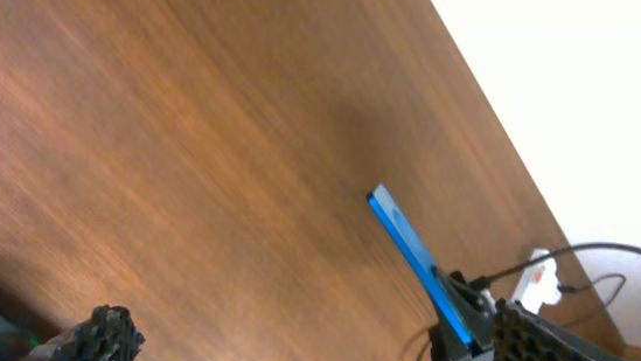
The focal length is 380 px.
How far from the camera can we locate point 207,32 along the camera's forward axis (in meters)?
0.46

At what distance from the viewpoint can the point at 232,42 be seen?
47.2 cm

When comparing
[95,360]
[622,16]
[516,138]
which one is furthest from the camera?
[516,138]

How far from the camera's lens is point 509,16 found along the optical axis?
25.05 inches

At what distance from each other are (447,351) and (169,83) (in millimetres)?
400

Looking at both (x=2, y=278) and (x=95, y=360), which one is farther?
(x=2, y=278)

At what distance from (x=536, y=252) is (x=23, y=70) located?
2.883 ft

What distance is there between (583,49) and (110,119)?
0.68 meters

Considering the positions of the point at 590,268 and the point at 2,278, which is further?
the point at 590,268

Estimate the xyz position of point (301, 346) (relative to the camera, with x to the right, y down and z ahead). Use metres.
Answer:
(-0.025, 0.217, 0.487)

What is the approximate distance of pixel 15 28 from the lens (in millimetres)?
361

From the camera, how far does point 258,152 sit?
47.7cm

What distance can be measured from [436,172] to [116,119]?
18.85 inches

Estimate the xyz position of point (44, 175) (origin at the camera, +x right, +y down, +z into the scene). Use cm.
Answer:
(-26.7, -0.5, 36.2)

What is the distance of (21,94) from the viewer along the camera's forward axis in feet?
1.18

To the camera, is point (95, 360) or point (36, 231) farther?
point (36, 231)

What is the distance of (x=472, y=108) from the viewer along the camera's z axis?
702mm

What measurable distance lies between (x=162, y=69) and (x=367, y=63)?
29.6cm

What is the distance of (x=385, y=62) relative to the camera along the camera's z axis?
60.0cm

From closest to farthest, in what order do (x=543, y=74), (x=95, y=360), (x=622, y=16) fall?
(x=95, y=360)
(x=622, y=16)
(x=543, y=74)

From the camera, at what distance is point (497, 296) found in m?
0.70

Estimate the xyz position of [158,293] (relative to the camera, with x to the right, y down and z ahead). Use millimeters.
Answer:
(-176, 123, 404)

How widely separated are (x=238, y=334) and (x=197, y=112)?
267mm
